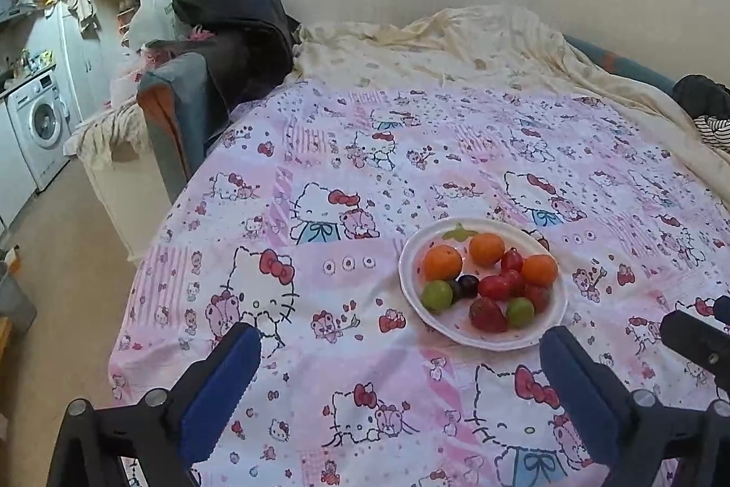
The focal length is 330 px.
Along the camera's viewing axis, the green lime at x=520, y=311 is three hundred twenty-five millimetres out.
